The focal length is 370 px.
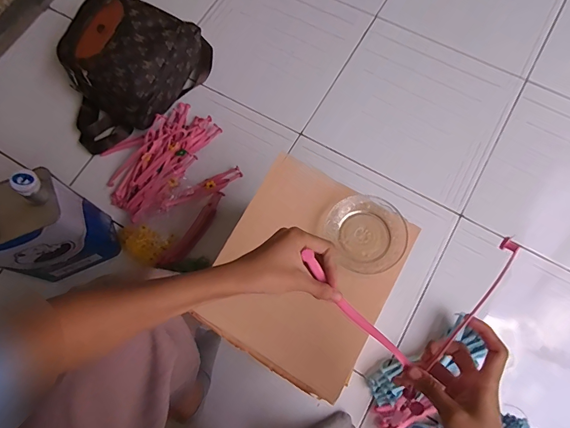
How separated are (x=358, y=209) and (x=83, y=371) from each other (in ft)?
1.31

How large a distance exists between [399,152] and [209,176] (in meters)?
0.53

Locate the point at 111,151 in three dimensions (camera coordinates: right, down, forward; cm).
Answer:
(-40.0, -14.4, 83.9)

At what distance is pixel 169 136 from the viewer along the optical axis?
797mm

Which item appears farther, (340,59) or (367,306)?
(340,59)

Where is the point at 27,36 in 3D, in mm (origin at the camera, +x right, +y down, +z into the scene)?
(-661, -454, 930)

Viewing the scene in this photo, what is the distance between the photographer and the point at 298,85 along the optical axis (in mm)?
964

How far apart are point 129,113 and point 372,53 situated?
592 millimetres

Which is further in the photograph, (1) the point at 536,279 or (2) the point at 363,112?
(2) the point at 363,112

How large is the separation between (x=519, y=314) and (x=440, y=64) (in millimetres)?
611

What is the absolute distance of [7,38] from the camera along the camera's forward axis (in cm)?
90.4

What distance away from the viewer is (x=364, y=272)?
521 millimetres

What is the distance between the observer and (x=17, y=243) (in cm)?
55.5

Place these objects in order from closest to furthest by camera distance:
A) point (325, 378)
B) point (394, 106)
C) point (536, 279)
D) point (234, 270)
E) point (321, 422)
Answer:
point (234, 270) < point (325, 378) < point (321, 422) < point (536, 279) < point (394, 106)

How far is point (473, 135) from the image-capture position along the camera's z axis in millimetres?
971

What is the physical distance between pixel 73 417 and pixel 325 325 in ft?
1.04

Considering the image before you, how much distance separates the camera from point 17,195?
572 millimetres

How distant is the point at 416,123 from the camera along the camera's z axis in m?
1.01

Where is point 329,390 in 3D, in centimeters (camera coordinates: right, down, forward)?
(5.6, 22.8, 48.0)

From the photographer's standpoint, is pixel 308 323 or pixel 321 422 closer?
pixel 308 323

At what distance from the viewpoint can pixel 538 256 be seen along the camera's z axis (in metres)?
0.87

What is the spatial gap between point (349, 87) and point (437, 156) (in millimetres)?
295

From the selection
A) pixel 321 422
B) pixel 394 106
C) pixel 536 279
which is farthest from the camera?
pixel 394 106
